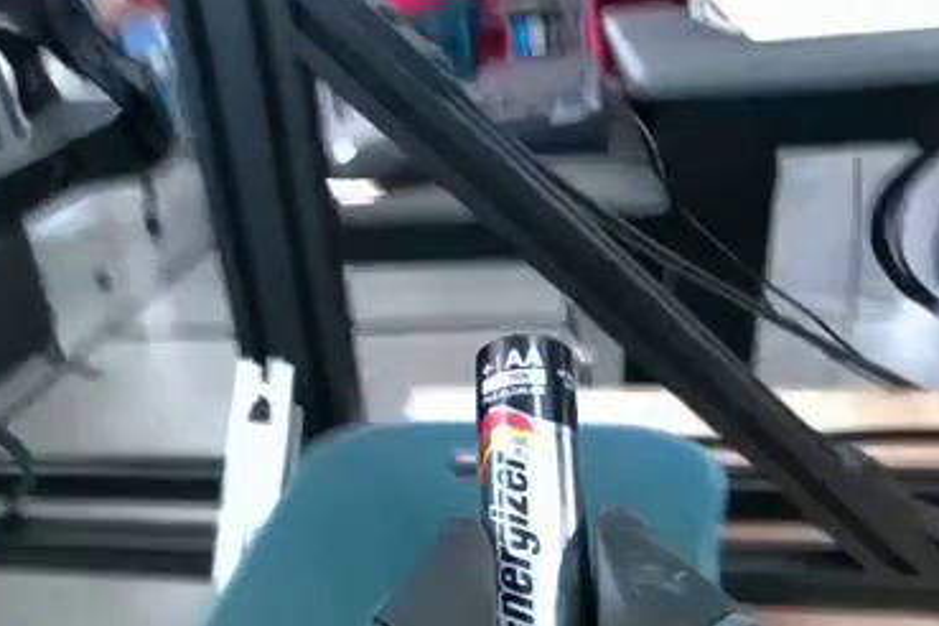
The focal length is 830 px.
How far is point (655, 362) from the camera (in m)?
0.274
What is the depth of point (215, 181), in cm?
27.6
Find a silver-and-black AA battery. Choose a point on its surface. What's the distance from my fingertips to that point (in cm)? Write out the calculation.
Where the fingertips would meet: at (504, 557), depth ≈ 10.9 cm
Silver-and-black AA battery: at (525, 362), depth ≈ 11.8 cm
Ahead = object depth - fingertip depth = 11.8 - 10.9 = 0.9 cm
Right of the fingertips ≈ 0.4 cm
Down from the fingertips ≈ -2.6 cm
Straight-line distance = √(ahead² + right² + down²) = √(0.9² + 0.4² + (-2.6)²) = 2.8 cm
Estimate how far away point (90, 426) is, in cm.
248.5
